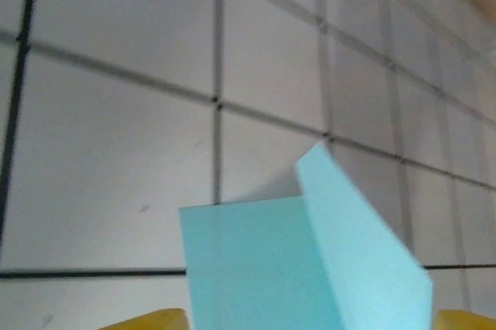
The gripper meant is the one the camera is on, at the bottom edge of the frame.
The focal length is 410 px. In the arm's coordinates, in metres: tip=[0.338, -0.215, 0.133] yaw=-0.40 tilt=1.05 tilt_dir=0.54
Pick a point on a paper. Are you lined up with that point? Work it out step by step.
Paper: at (285, 313)
Spot straight below the gripper: (106, 320)
Error right in the image: about 0.104 m
Error up in the image: about 0.004 m
Image right, in the arm's axes = (cos(yaw), sin(yaw)) = (cos(-0.40), sin(-0.40)) = (0.921, -0.389)
Image up, in the arm's axes = (-sin(yaw), cos(yaw)) = (0.389, 0.921)
Move = error right * image right + error up * image up = 0.104 * (0.921, -0.389) + 0.004 * (0.389, 0.921) = (0.097, -0.037) m
Goal = tip + move = (0.338, -0.215) + (0.097, -0.037) = (0.435, -0.252) m
Distance to move = sqrt(0.097^2 + (-0.037)^2) = 0.104 m
Lined up (within 0.02 m)? 0.104 >= 0.02, so no
